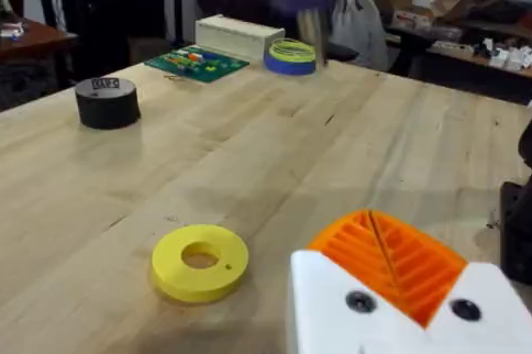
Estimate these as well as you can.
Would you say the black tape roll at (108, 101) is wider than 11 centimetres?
no
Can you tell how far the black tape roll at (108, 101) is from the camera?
around 0.56 metres
